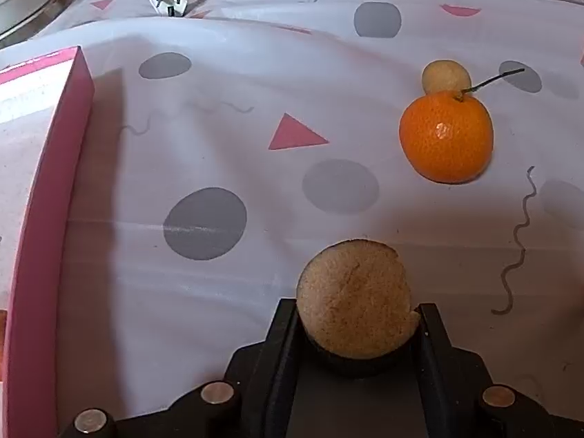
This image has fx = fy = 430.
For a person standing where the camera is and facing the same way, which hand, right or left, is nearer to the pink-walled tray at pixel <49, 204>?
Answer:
left
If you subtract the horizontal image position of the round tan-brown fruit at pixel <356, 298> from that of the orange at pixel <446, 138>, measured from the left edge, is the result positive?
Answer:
yes
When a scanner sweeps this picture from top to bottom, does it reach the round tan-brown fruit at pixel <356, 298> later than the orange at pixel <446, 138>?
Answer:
yes
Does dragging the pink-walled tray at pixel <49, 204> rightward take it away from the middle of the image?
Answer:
no
